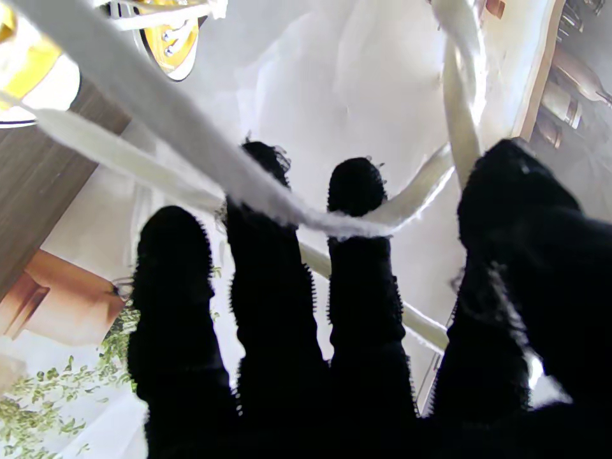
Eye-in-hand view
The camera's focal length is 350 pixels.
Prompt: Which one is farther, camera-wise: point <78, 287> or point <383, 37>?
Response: Point <383, 37>.

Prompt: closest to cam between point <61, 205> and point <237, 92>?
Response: Point <61, 205>.

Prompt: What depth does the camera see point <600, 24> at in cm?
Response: 75.0 centimetres.

